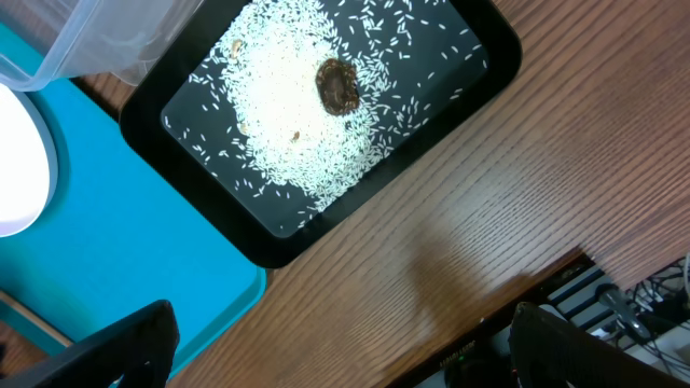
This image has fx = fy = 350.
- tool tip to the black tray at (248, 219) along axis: 23 centimetres.
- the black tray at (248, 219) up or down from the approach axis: Down.
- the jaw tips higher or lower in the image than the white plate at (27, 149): Lower.
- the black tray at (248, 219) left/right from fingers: Left by 9 centimetres.
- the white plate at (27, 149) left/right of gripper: Left.
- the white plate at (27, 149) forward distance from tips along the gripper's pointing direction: 25 centimetres.
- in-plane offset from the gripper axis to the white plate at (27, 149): Left by 31 centimetres, down by 3 centimetres.
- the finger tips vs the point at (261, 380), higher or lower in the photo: Higher.
